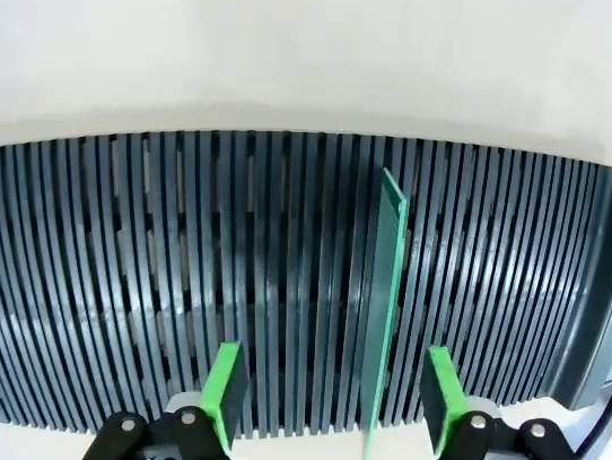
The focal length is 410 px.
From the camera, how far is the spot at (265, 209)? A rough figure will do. 189 mm.
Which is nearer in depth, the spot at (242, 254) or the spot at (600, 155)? The spot at (242, 254).
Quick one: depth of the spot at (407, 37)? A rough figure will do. 191 mm.
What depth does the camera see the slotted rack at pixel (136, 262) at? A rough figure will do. 187 mm.
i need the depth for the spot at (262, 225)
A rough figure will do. 188 mm.
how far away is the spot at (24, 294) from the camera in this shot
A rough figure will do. 182 mm.
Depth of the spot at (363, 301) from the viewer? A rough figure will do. 208 mm.
